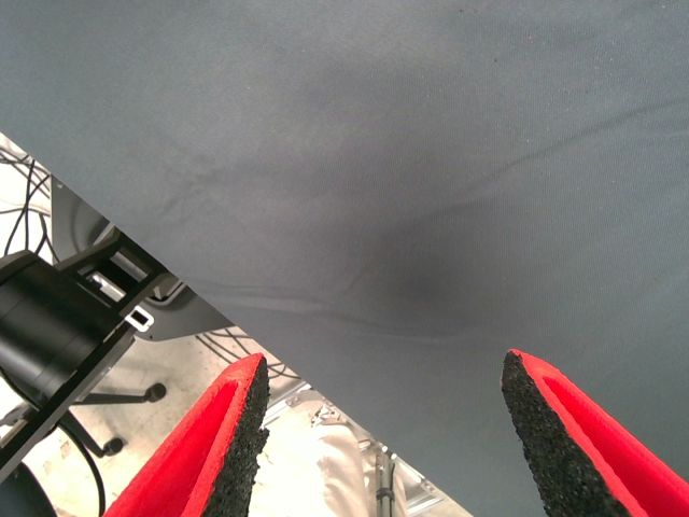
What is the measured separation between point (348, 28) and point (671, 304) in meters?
0.26

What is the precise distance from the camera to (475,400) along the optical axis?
30.8cm

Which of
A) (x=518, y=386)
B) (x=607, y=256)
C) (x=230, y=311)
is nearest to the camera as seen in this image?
(x=518, y=386)

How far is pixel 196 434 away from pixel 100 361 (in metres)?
0.49

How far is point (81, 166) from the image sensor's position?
0.25 m

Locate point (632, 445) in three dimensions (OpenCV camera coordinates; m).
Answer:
(0.045, 0.028, 0.064)

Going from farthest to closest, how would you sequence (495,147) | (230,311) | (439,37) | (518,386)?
(230,311) > (495,147) > (439,37) > (518,386)

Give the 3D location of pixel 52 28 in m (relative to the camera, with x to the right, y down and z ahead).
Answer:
(-0.155, -0.125, 0.217)

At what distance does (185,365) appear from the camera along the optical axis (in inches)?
60.83

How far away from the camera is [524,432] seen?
0.274 ft

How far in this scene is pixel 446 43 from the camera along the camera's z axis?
0.21 m

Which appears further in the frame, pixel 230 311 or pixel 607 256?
pixel 230 311

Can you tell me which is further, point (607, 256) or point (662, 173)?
point (607, 256)

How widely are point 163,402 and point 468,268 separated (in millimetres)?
1677

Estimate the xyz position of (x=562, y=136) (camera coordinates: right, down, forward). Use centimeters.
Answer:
(11.8, -7.1, 22.5)

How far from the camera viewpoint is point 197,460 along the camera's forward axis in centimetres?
6.8

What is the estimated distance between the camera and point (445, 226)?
0.25 metres

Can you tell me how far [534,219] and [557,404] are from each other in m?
0.20

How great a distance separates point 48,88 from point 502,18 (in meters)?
0.25

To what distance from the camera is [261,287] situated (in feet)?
0.91

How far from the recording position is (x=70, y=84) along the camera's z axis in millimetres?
228

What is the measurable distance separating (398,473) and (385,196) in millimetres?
1403

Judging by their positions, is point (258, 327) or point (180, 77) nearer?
point (180, 77)
